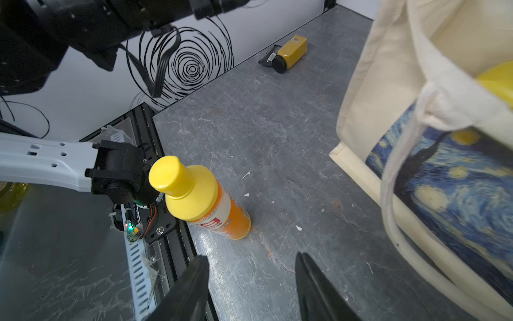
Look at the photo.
Seen from the wrist camera, the bag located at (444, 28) sits off the gripper axis vertically, at 0.12 m up.
From the end effector fingertips to the orange bottle located at (198, 201) it is 0.09 m.
The left/right gap between the gripper fingers and the bag measures 0.19 m right.
